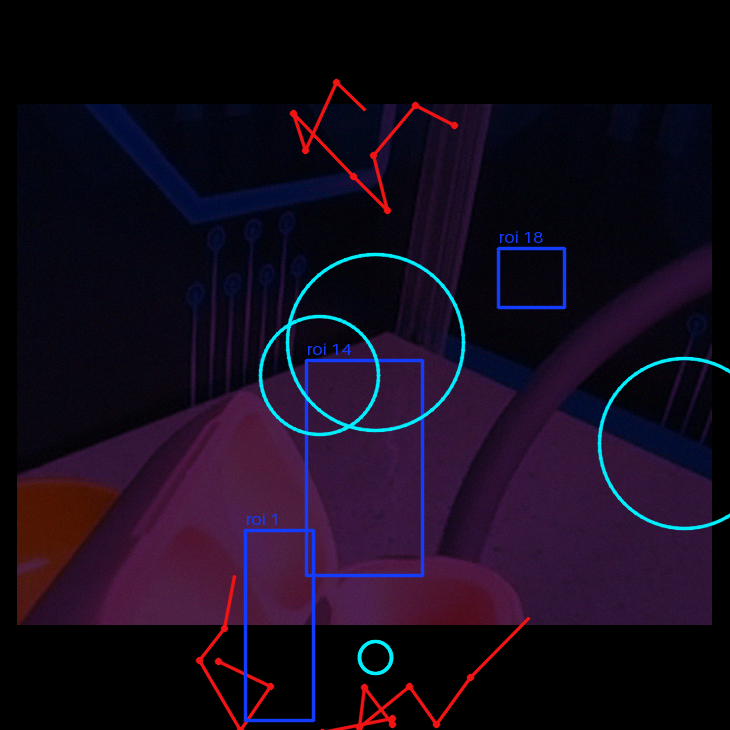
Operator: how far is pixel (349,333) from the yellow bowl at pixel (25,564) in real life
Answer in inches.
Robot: about 17.6 inches
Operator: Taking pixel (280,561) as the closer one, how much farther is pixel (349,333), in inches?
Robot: about 30.1 inches
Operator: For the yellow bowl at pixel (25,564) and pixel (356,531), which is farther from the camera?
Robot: pixel (356,531)
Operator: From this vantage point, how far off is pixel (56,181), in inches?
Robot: about 22.2 inches
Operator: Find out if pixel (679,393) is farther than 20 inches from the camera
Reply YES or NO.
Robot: YES
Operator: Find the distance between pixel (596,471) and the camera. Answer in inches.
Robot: about 27.6 inches
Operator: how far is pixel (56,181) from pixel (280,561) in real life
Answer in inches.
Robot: about 20.5 inches
